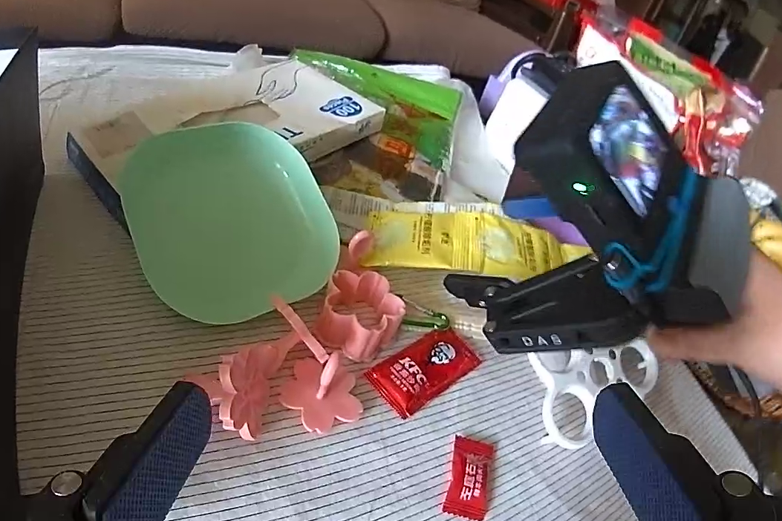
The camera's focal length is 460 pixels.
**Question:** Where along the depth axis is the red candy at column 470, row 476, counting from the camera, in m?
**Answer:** About 0.222 meters.

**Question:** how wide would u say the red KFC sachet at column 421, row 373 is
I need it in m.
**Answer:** That'd be about 0.036 meters.

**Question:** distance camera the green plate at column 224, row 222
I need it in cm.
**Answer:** The depth is 26.6 centimeters.

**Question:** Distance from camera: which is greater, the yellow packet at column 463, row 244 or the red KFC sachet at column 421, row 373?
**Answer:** The yellow packet lies farther out.

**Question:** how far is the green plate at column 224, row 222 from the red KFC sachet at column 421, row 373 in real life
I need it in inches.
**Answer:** Close to 5.9 inches.

